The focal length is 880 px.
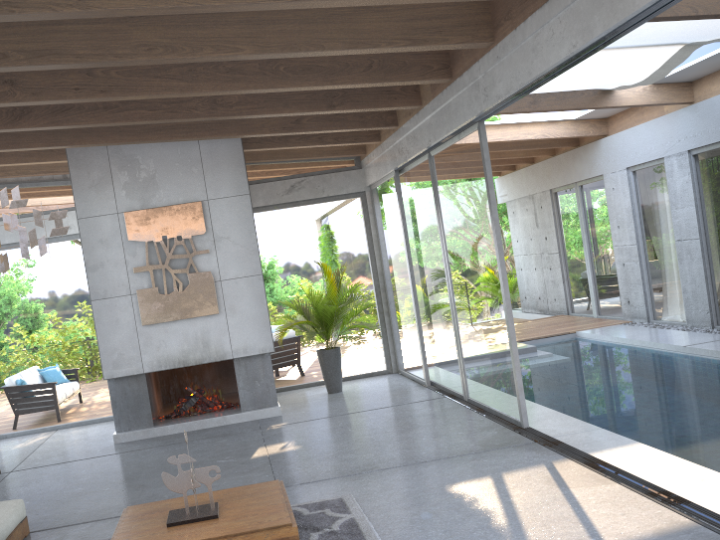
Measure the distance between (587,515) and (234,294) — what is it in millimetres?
6044

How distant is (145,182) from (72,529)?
15.8 feet

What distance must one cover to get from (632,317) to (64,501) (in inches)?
399

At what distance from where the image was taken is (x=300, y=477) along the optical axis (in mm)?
7189

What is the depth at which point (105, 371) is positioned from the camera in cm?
1019

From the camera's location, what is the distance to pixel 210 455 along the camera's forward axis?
865 centimetres

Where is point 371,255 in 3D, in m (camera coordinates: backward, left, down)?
(-12.86, -0.16, -0.21)

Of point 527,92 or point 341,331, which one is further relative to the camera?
point 341,331

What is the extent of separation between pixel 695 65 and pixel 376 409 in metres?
5.77

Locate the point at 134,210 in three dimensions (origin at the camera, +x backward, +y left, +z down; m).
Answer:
(-10.27, 2.65, -0.70)

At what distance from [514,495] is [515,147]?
35.3 ft

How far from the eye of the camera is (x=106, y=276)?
10209mm

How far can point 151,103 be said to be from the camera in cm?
858

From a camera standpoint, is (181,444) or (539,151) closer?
(181,444)

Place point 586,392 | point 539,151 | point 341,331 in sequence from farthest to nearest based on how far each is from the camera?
point 539,151 > point 341,331 > point 586,392

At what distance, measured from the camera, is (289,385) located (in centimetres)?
1268

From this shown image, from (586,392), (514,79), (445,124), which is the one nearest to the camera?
(514,79)

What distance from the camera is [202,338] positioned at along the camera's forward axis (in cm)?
1038

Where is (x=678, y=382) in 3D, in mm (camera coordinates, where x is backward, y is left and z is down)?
(-9324, -3302, 1172)

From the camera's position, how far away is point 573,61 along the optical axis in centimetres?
574

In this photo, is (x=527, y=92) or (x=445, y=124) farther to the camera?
(x=445, y=124)

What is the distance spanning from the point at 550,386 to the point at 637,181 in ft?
17.0

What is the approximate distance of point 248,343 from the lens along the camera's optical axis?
34.3ft
